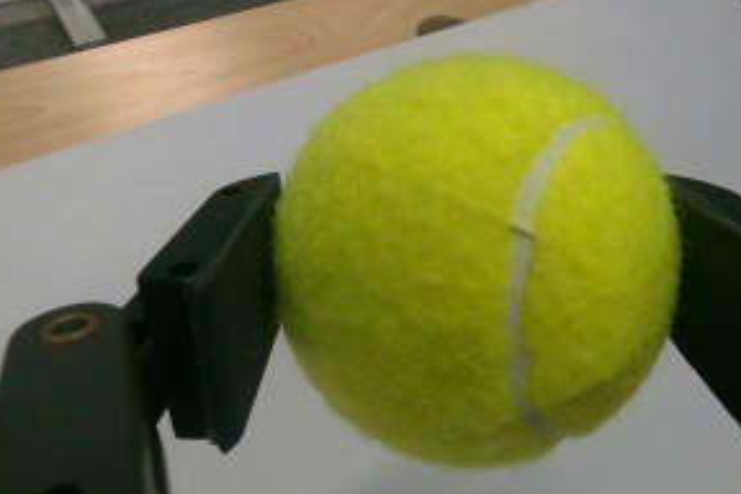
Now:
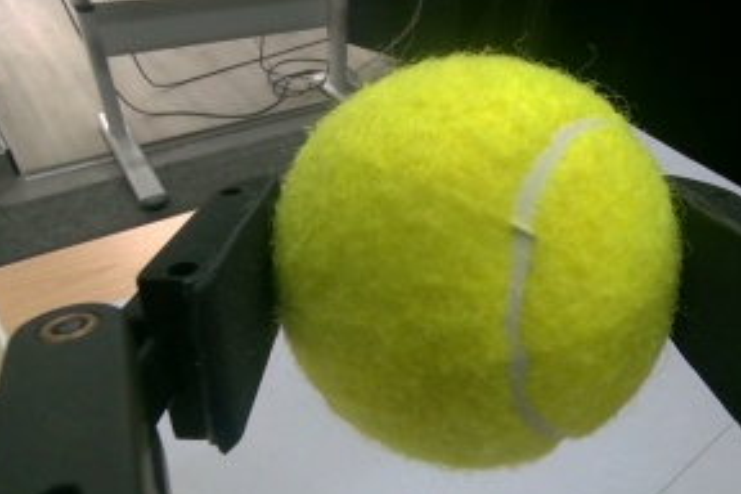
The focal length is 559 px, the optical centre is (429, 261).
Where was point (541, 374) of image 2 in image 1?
moved
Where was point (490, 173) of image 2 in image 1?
moved
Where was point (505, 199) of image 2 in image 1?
moved
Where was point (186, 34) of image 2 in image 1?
out of view
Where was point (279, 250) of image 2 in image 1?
on the gripper
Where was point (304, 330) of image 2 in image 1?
on the gripper
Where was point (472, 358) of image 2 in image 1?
moved
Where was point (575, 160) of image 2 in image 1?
moved
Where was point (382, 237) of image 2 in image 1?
moved
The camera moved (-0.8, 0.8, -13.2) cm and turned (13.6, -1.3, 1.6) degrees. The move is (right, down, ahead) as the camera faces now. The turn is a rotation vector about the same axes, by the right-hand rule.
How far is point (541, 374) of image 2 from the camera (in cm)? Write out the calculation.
In image 1: it moved, so can't triangulate
Depth ≈ 8.1 cm
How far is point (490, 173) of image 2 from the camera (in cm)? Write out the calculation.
In image 1: it moved, so can't triangulate
Depth ≈ 7.8 cm
